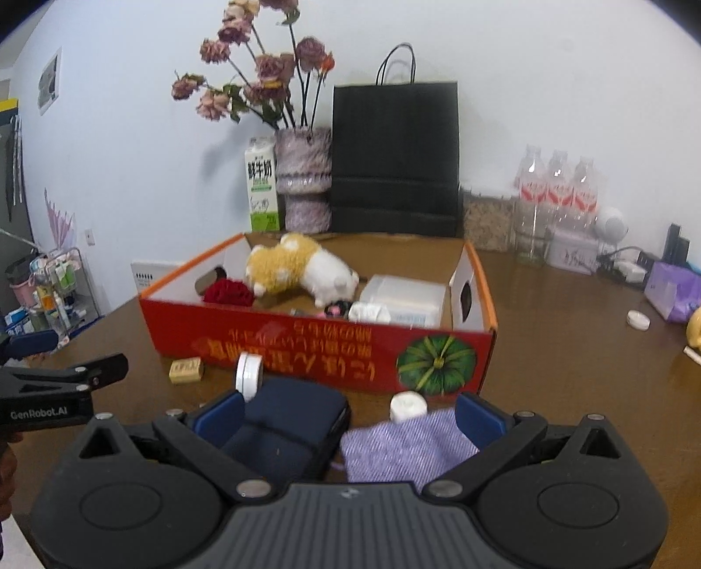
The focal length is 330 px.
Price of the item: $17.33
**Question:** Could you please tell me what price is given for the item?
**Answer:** $17.33

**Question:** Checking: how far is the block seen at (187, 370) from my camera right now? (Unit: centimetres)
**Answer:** 28.0 cm.

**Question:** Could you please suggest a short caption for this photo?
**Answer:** Robot gripper at a cluttered table

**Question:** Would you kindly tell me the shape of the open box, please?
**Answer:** Rectangular

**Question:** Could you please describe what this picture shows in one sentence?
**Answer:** A black robotic gripper faces a brown table holding a red open box with a plush toy inside, along with a vase of flowers, a black paper bag, clear bottles and other small items.

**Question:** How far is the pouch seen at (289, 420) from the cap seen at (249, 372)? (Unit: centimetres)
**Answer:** 6.3 cm.

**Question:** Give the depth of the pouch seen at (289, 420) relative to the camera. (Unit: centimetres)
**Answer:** 19.6 cm.

